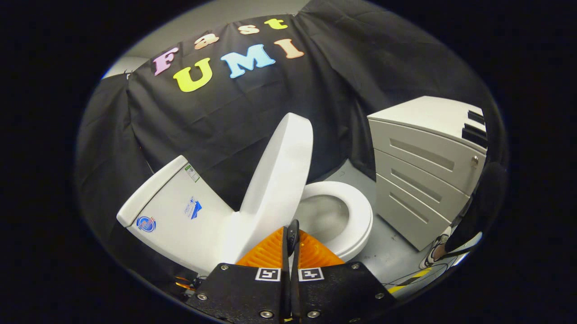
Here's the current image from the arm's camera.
the point at (321, 214) depth value ... 440 millimeters
greater camera distance (the point at (232, 78), the point at (338, 174)) ... the point at (338, 174)
the point at (382, 253) z distance from camera ... 444 millimeters
